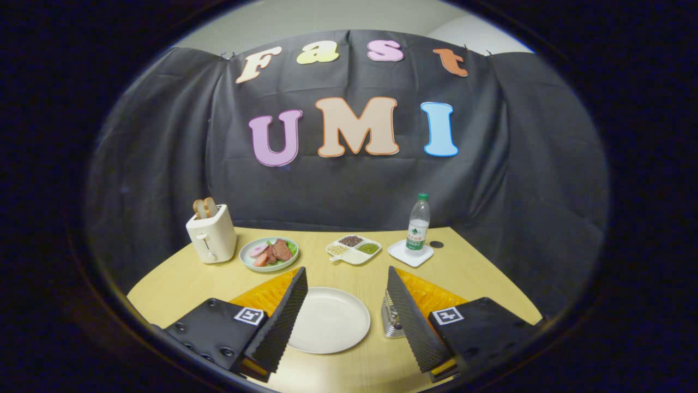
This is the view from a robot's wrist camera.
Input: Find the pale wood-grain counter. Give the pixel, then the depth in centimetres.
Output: (x=469, y=273), 41.9cm
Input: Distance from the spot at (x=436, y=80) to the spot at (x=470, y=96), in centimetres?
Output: approx. 20.7cm
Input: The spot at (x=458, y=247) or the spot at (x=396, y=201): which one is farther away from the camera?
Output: the spot at (x=396, y=201)
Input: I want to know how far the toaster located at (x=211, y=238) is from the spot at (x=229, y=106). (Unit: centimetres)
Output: approx. 84.1cm
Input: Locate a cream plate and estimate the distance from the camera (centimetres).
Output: (x=330, y=319), 28.9cm
